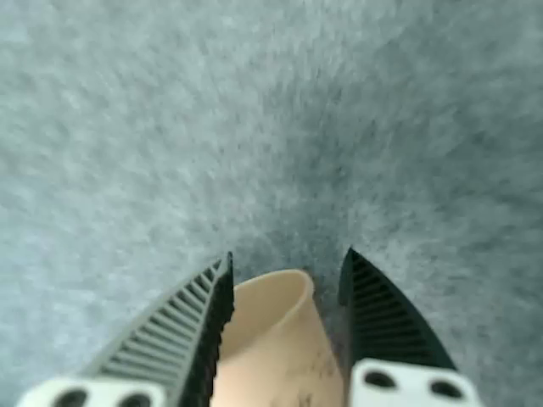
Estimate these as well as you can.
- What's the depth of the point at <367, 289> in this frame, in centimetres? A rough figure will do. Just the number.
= 10
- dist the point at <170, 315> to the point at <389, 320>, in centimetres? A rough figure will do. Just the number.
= 5
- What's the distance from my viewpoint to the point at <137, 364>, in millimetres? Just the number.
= 80
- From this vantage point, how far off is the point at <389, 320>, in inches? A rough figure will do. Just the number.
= 4
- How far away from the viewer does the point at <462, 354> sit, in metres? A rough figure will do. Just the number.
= 0.16
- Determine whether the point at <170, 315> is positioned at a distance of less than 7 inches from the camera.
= yes
